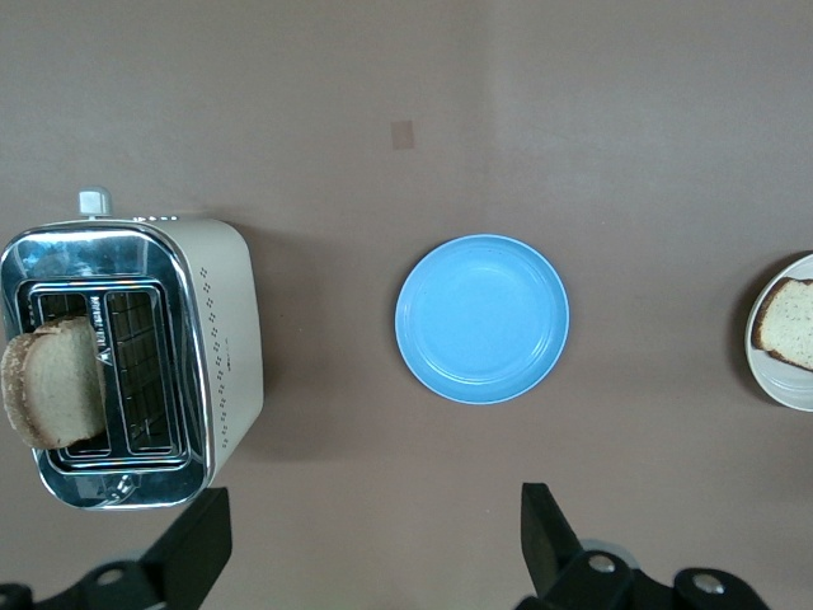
<question>Of the plate at <480, 310> and the bread slice at <48, 367>, which do my fingertips lie closer to?</question>
<answer>the bread slice</answer>
<question>How far is the toaster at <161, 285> in front of your fingers, counting only the direction they point? (Unit: inches) Round it. Spell it out.</question>
<answer>nine inches</answer>
<question>In image terms, is the toaster left of the end effector? Yes or no?</question>
<answer>yes</answer>
